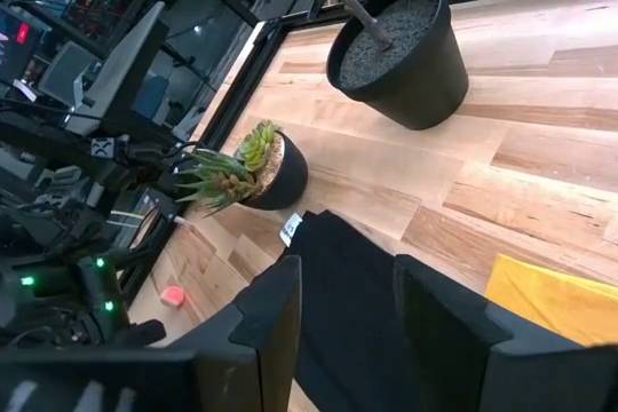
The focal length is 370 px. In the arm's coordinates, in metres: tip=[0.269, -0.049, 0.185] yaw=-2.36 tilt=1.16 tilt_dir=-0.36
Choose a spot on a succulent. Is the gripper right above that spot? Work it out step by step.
Succulent: pixel (253, 153)
Where the gripper would land: (559, 376)
Offset right in the picture ≈ -0.220 m
Offset up in the picture ≈ 0.266 m
Picture right, in the arm's axes = (cos(yaw), sin(yaw)) = (cos(-2.36), sin(-2.36)) = (-0.710, -0.704)
Picture up, in the arm's axes = (-sin(yaw), cos(yaw)) = (0.704, -0.710)
Move = offset right × picture right + offset up × picture up = -0.220 × (-0.710, -0.704) + 0.266 × (0.704, -0.710) = (0.343, -0.034) m
New position = tip + move = (0.269, -0.049) + (0.343, -0.034) = (0.612, -0.083) m
Distance to move = √(0.343² + (-0.034)²) = 0.345 m
Lined up (within 0.02 m)? 0.345 ≥ 0.02, so no
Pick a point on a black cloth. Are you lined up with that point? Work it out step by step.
Black cloth: pixel (354, 375)
Where the gripper would land: (559, 376)
Offset right in the picture ≈ -0.143 m
Offset up in the picture ≈ 0.018 m
Picture right, in the arm's axes = (cos(yaw), sin(yaw)) = (cos(-2.36), sin(-2.36)) = (-0.710, -0.704)
Picture up, in the arm's axes = (-sin(yaw), cos(yaw)) = (0.704, -0.710)
Move = offset right × picture right + offset up × picture up = -0.143 × (-0.710, -0.704) + 0.018 × (0.704, -0.710) = (0.114, 0.088) m
New position = tip + move = (0.269, -0.049) + (0.114, 0.088) = (0.383, 0.039) m
Distance to move = √(0.114² + 0.088²) = 0.144 m
Lined up (within 0.02 m)? 0.144 ≥ 0.02, so no
